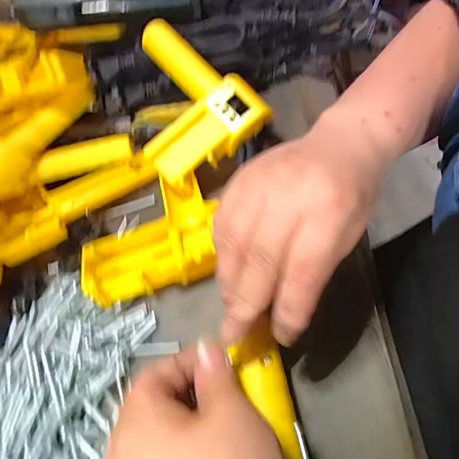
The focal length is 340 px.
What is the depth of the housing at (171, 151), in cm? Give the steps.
Edges: (180, 36), (103, 306)
True size ≈ 24.8 cm
Size in the image = √((180 − 103)² + (306 − 36)²) = 281 px
Depth = focal length × true size ÷ size in the image = 340 × 24.8 ÷ 281 = 30.0 cm
